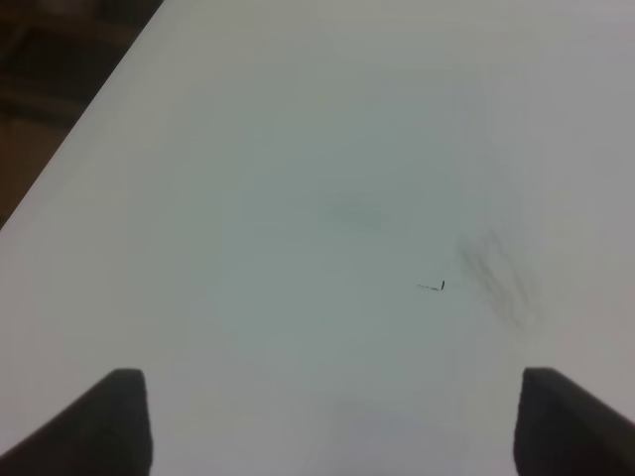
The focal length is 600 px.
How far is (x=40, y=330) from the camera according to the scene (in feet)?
1.325

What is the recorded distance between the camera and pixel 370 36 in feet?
1.841

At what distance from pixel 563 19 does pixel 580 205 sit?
0.221 meters

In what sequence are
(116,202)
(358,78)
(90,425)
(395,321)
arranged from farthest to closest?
1. (358,78)
2. (116,202)
3. (395,321)
4. (90,425)

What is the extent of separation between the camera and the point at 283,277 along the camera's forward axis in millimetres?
429

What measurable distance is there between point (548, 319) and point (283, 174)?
0.223 meters

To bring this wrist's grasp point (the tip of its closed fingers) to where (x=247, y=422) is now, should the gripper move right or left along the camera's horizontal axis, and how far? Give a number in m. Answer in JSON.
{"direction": "left", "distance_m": 0.050}

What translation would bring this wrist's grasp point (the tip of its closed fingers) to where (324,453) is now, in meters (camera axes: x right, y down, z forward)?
(-0.002, 0.098, 0.243)

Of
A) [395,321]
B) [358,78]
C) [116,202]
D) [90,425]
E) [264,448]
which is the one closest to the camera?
[90,425]

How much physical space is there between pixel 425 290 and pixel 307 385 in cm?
10.7

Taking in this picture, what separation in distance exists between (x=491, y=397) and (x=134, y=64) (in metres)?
0.408

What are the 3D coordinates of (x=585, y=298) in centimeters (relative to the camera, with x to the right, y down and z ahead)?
(18.2, 4.0, 42.0)

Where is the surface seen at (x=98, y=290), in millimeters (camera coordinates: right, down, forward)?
(-156, 34, 421)

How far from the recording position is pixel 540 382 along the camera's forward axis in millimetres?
112

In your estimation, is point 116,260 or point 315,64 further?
point 315,64

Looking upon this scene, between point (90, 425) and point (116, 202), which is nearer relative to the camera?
point (90, 425)

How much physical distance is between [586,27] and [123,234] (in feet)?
1.510

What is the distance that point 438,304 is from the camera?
1.373 feet

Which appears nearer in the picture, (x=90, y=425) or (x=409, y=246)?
(x=90, y=425)

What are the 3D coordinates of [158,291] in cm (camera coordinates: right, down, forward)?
(-11.5, 3.4, 42.2)

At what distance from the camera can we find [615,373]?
1.287 ft

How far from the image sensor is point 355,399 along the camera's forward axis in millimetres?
384

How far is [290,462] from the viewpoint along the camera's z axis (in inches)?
14.30

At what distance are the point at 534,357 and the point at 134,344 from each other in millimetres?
264

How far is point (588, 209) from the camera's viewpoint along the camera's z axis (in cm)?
45.8

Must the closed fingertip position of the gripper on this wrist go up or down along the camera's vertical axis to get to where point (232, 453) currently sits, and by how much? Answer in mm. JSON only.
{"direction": "down", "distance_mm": 98}

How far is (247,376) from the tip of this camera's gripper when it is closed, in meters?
0.278
